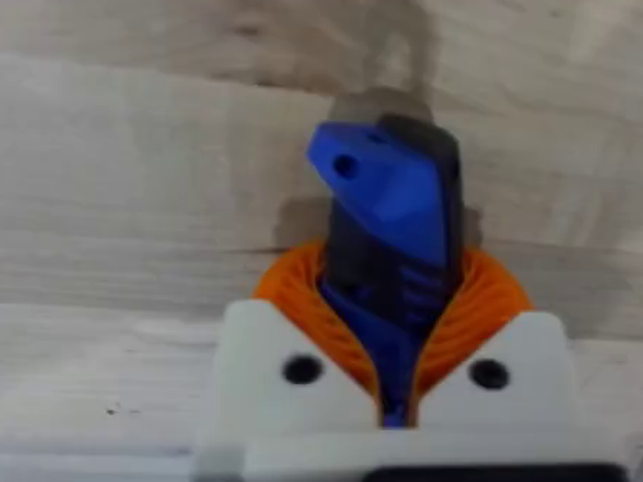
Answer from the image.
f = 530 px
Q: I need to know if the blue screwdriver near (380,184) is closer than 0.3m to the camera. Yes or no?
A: Yes
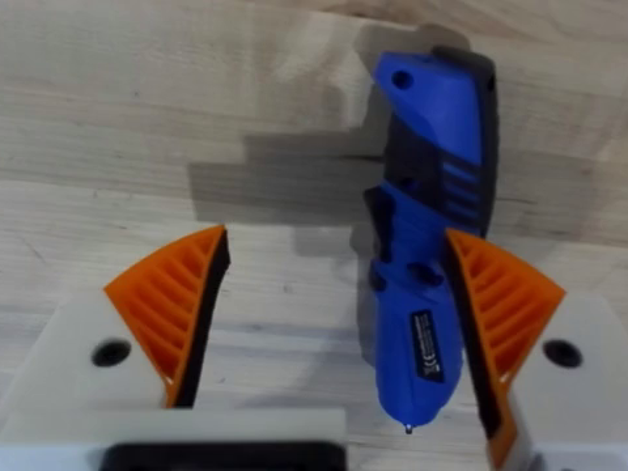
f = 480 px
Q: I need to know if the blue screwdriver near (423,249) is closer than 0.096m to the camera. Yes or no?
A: No
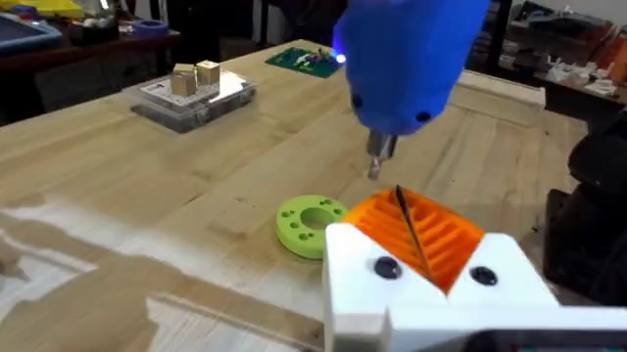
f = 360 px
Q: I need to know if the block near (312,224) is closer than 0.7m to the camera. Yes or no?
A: Yes
